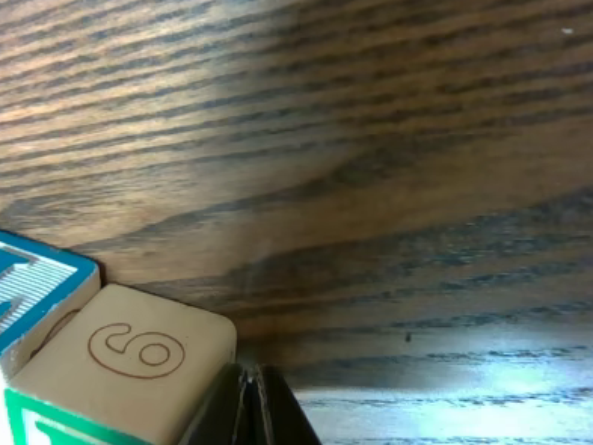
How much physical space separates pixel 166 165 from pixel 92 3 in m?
0.03

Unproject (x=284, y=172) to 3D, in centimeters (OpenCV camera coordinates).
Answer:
(-0.2, -0.8, 7.9)

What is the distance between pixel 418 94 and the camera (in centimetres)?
6.8

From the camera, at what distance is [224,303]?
95 mm

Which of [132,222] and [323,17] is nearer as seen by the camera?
[323,17]

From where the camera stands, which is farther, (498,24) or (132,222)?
(132,222)

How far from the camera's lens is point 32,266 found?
93mm

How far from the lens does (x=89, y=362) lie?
81mm

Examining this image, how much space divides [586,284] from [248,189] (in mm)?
52

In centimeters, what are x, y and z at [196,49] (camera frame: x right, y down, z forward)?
(-1.5, -2.7, 7.3)

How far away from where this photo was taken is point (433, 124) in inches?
2.75

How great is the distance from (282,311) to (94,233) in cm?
4.1

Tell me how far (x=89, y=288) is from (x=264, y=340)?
3.6cm

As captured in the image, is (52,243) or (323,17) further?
(52,243)

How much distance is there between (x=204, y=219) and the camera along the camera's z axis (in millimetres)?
87

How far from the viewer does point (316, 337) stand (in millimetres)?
92

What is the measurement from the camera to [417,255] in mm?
80

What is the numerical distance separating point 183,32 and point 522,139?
0.05 meters

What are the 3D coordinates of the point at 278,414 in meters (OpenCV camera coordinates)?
(-0.003, 0.028, 0.072)

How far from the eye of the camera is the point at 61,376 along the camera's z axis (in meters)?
0.08
